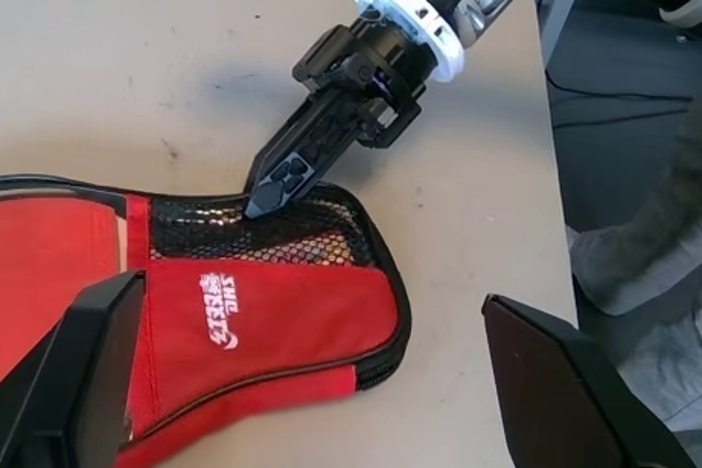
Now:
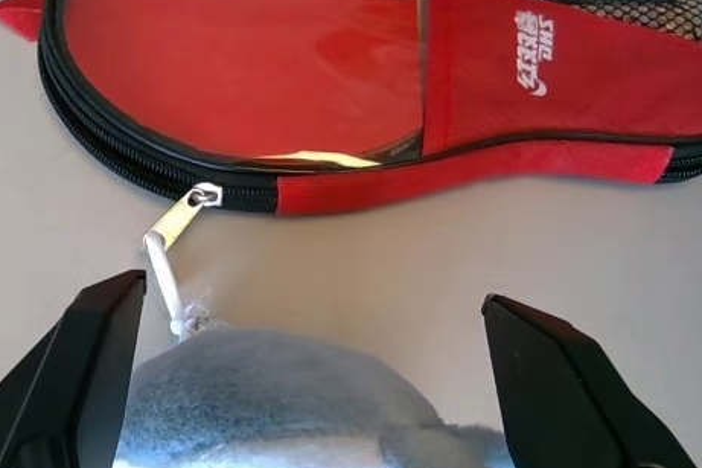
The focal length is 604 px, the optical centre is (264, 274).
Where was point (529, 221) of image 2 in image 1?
[379, 431]
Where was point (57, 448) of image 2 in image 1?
on the gripper
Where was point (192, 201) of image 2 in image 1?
hidden
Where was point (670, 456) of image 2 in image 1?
on the gripper
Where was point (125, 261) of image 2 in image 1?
out of view
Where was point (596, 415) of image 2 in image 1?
on the gripper
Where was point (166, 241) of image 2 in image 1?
out of view
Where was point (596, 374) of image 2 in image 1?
on the gripper
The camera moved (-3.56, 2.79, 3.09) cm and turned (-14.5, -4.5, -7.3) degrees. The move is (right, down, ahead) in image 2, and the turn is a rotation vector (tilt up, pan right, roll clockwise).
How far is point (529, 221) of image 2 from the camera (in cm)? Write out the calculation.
Same point in image 1: (379, 431)
Lens distortion: small
Corrected for the turn = (379, 431) rotated by (14.5, 4.5, 7.3) degrees = (413, 292)
Parallax in x = 413 - 529 = -116 px
Pixels from centre = 413 - 264 = 149 px
Depth = (focal length * move right - pixels from centre * move ahead) / parallax = (604 * (-3.56) - 149 * 3.09) / (-116) = (-2150.24 - 460.41) / (-116) = -2610.65 / (-116) = 22.5 cm
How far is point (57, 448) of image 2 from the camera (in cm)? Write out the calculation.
Same point in image 1: it moves with the camera, so can't triangulate
Depth ≈ 7.8 cm
